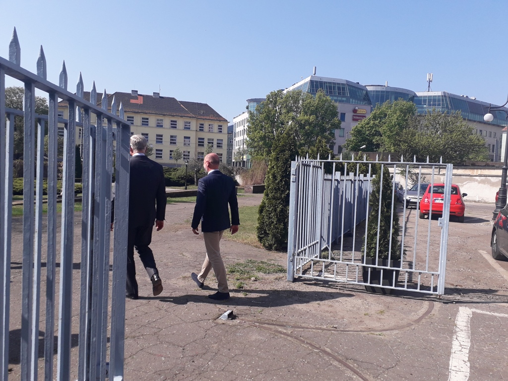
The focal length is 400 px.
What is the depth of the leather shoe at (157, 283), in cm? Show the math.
Opposite edges: (155, 273), (158, 295)
Actual size across the line of sight ≈ 24.4 cm
Size in pixels = √((158 - 155)² + (295 - 273)²) = 22 px
Depth = focal length × actual size / size in pixels = 400 × 24.4 / 22 = 443.6 cm
